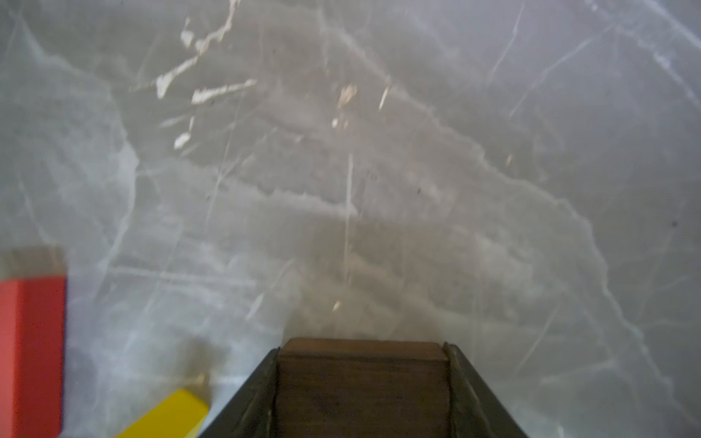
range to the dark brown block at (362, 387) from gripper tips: 2 cm
